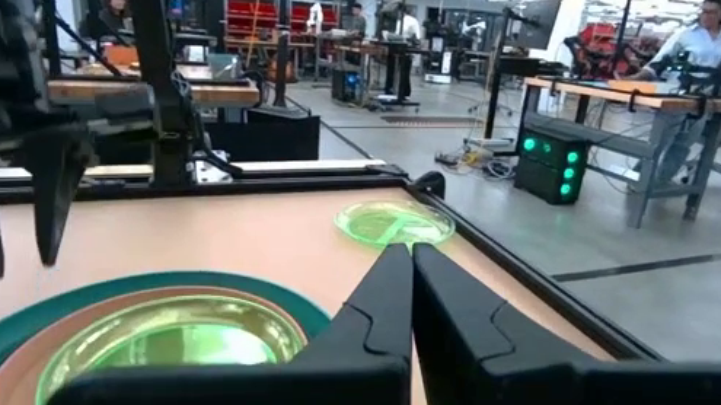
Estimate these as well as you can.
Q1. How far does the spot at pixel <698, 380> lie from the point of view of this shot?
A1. ~0.035m.

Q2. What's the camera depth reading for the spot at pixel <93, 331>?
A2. ~0.340m.

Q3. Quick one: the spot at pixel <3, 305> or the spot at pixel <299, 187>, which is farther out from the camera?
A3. The spot at pixel <299, 187>.

